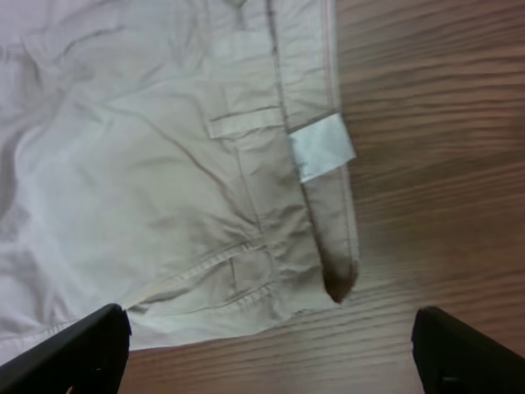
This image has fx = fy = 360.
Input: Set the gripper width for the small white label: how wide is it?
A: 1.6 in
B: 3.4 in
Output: A: 1.6 in
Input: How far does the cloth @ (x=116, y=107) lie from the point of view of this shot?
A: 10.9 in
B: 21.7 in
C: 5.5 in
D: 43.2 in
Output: A: 10.9 in
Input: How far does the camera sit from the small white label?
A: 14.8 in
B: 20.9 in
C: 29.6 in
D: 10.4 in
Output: D: 10.4 in
